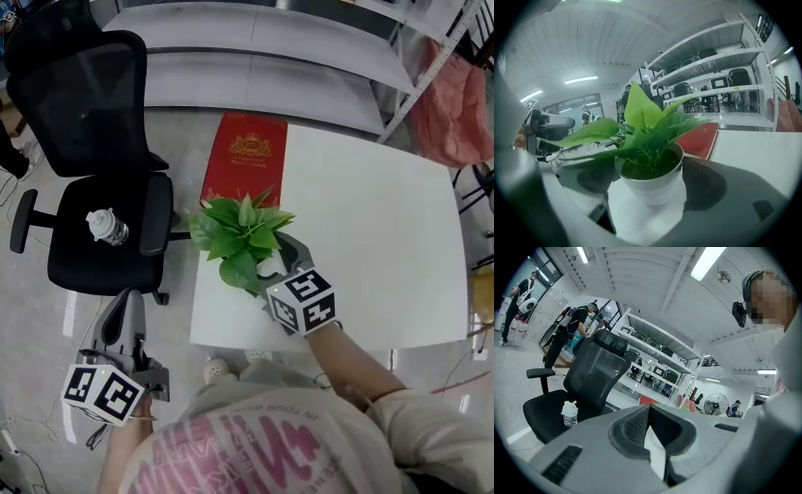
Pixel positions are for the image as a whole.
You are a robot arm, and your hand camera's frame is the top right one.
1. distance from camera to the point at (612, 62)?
1.95 meters
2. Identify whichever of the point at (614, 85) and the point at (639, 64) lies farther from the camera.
The point at (614, 85)
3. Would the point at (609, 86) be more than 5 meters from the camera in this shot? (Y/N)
N
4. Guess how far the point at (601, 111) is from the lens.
3.64 meters
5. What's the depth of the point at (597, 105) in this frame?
3.52 meters
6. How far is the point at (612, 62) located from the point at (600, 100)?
2.32 meters
